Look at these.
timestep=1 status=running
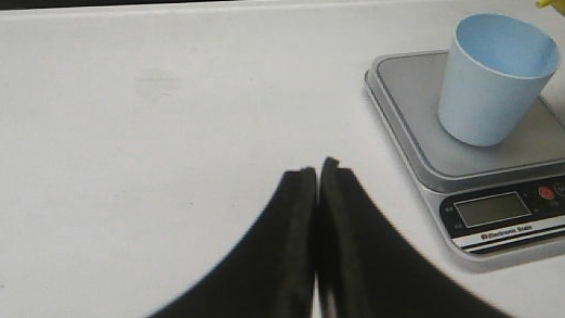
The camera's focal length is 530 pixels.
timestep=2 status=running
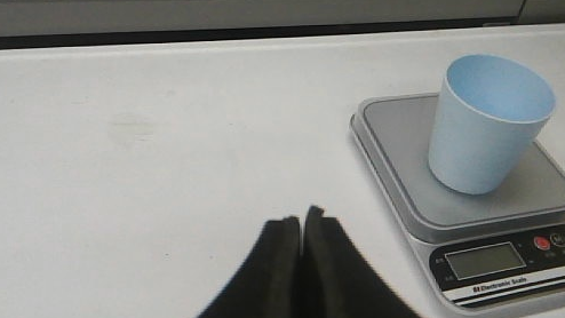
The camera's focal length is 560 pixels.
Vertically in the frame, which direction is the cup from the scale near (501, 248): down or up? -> Up.
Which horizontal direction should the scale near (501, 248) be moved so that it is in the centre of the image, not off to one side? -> Left.
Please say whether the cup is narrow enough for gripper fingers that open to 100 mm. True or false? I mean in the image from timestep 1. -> True.
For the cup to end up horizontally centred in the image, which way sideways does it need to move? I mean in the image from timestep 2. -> Left.
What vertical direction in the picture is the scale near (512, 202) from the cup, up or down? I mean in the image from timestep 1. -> Down.
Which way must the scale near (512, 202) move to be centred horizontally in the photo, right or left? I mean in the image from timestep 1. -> Left.
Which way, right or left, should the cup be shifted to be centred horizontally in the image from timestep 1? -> Left.
